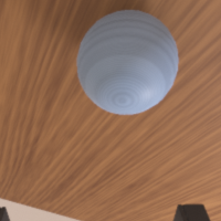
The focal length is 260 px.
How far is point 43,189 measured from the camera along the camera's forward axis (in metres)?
0.410

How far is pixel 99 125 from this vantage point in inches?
10.57

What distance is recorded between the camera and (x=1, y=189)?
429mm

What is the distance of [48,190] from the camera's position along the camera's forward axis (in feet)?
1.350

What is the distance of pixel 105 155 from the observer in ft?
1.021

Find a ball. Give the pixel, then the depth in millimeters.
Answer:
[127,62], 139 millimeters
